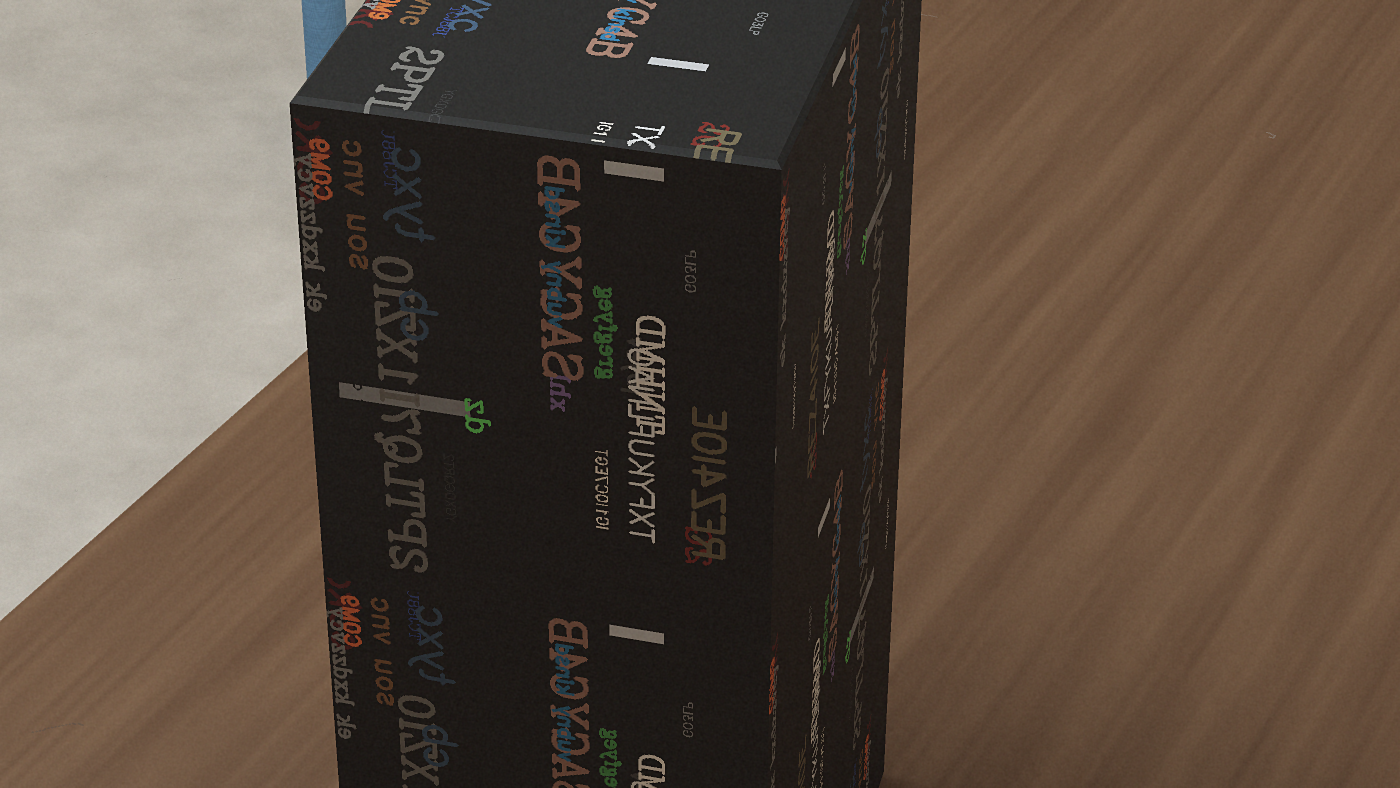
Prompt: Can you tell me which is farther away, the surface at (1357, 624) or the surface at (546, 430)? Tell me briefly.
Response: The surface at (1357, 624) is farther.

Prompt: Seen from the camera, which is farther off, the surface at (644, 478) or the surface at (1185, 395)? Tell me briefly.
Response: The surface at (1185, 395).

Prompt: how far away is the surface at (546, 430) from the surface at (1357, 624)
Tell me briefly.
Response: About 9 inches apart.

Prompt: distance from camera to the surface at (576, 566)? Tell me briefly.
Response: 18 inches, roughly.

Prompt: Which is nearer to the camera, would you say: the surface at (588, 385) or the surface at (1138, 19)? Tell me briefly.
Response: the surface at (588, 385)

